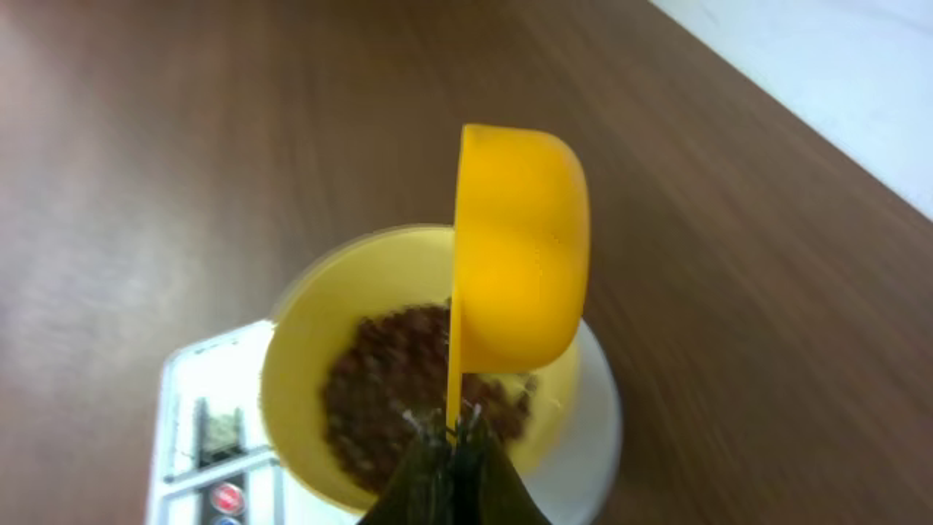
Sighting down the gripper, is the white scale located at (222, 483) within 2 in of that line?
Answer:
no
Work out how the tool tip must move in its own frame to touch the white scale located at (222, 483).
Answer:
4.3 in left; 4.3 in down; 3.2 in forward
